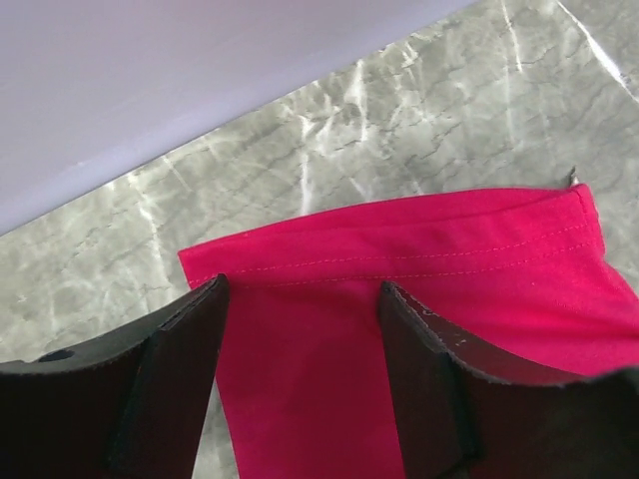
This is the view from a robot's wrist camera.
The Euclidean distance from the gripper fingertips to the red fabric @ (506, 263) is 80 mm.
